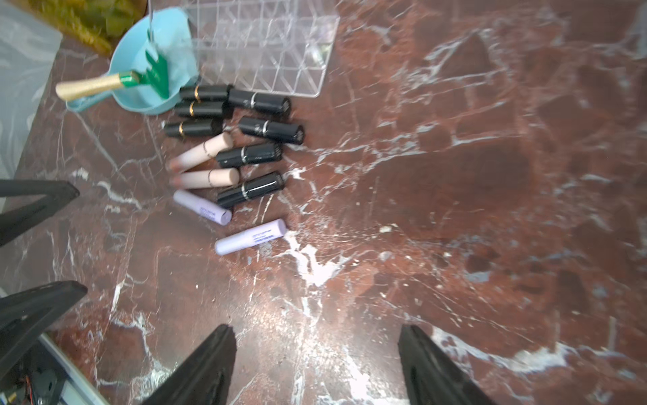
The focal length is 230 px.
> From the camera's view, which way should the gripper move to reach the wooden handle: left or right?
left
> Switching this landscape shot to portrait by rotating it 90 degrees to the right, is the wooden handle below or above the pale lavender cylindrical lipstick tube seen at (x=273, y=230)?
above
